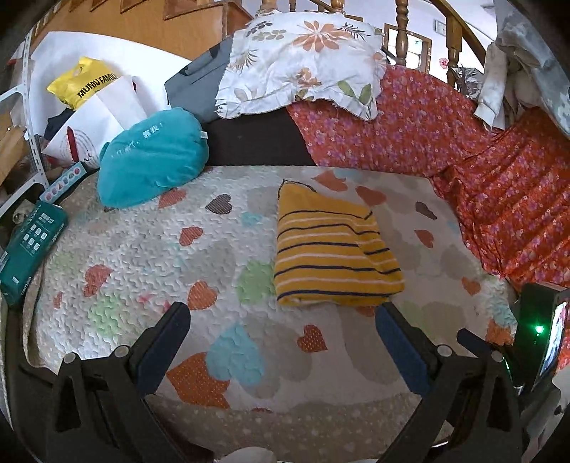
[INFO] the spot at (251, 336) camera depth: 11.6 in
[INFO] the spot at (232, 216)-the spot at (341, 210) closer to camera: the spot at (341, 210)
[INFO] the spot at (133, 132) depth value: 18.4 in
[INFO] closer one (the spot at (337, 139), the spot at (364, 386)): the spot at (364, 386)
